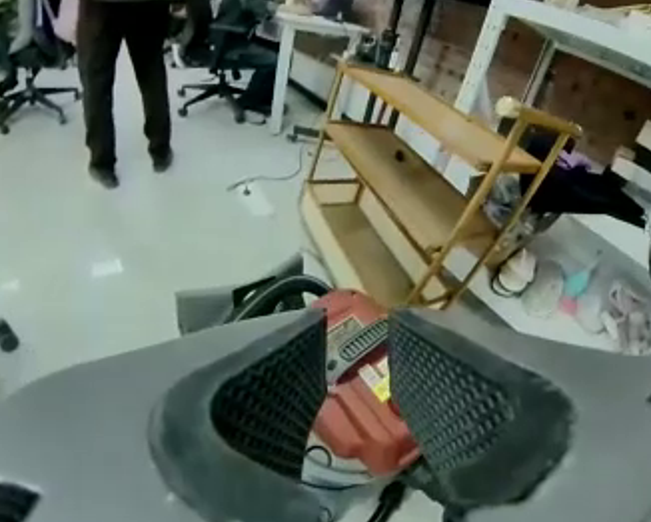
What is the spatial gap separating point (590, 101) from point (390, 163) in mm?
963

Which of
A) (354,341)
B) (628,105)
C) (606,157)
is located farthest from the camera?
(606,157)

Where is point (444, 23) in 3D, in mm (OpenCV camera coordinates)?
(651, -1277, 1227)

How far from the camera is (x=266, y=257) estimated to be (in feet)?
3.75

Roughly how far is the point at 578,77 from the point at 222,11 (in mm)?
1985

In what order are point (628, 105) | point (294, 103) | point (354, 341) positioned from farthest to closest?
point (294, 103) > point (628, 105) > point (354, 341)

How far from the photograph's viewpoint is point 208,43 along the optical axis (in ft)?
4.99

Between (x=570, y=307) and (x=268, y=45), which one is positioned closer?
(x=570, y=307)

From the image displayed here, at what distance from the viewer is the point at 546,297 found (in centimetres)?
89.1

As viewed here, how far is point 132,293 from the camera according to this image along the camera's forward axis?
93.1cm

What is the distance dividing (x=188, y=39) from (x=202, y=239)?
132.1 cm

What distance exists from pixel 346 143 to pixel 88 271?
0.98 metres

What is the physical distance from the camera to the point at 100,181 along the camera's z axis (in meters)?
1.17

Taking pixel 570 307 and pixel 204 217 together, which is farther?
pixel 204 217

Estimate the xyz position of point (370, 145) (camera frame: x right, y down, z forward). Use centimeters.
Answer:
(15.0, -38.8, 96.2)

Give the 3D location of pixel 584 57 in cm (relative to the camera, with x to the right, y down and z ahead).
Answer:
(104.2, -74.0, 75.5)

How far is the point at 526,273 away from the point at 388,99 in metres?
0.74

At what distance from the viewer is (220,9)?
1.38 m

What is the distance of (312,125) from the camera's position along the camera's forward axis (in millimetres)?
2007

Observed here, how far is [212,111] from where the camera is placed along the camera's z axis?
189.2 cm

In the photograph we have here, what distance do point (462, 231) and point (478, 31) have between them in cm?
129.4

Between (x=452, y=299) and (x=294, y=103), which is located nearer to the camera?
(x=452, y=299)

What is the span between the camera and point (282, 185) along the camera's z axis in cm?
145.8
